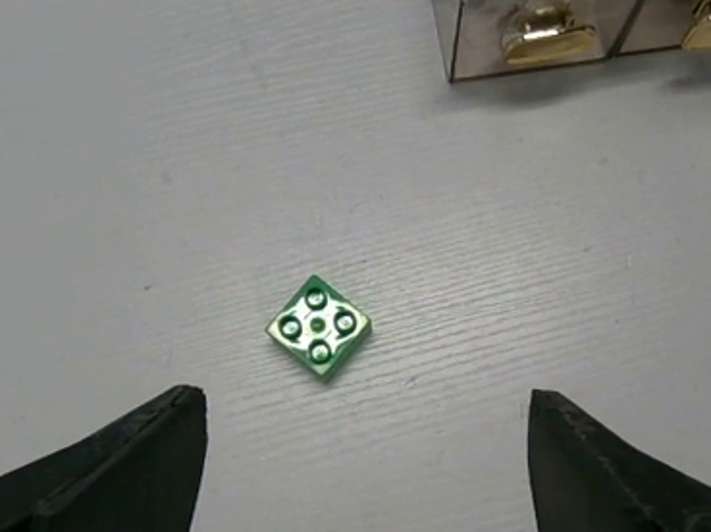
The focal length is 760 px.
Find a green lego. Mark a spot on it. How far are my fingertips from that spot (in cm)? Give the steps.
Where the fingertips would meet: at (362, 406), depth ~ 14.9 cm
Green lego: at (320, 328), depth ~ 31.2 cm
Ahead = object depth - fingertip depth = 31.2 - 14.9 = 16.3 cm
Right of the fingertips ~ -2.3 cm
Down from the fingertips ~ -1.4 cm
Straight-line distance = sqrt(ahead**2 + right**2 + down**2) = sqrt(16.3**2 + (-2.3)**2 + (-1.4)**2) = 16.5 cm
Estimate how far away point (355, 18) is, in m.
0.36
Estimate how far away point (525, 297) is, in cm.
33.4
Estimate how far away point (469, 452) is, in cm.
31.9
